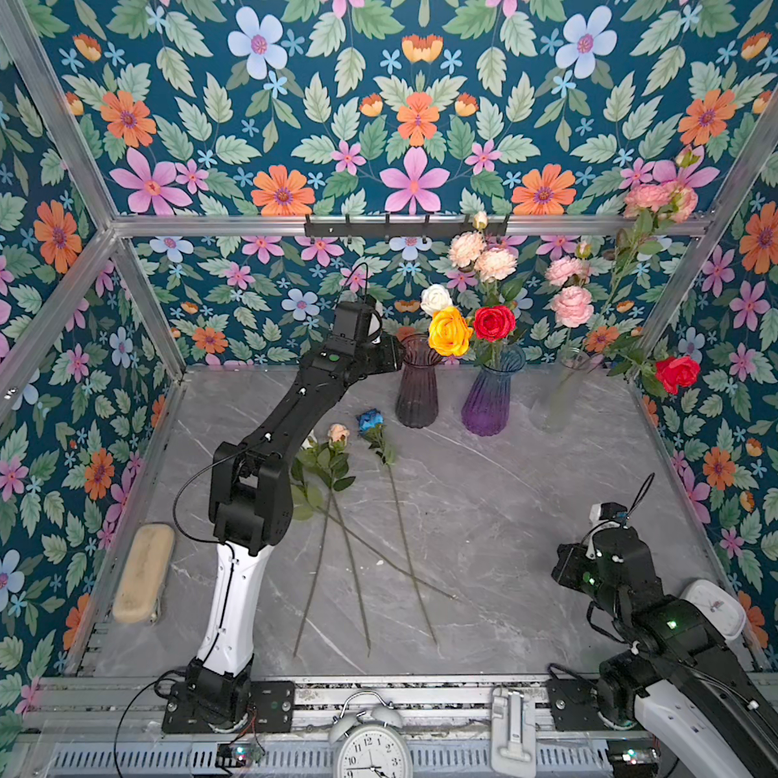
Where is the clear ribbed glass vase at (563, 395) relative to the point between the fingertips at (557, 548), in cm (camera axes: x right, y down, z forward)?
8.7, -27.4, 20.0
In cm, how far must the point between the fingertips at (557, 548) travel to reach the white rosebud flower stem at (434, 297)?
48.1
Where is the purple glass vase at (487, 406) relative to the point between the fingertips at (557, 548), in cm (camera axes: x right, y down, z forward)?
-8.0, -24.9, 19.3
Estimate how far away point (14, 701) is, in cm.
72.6
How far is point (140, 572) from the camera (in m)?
0.849
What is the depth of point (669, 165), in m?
0.871
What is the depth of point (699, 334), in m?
1.007
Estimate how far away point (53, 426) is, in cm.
81.7
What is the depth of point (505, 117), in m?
0.806
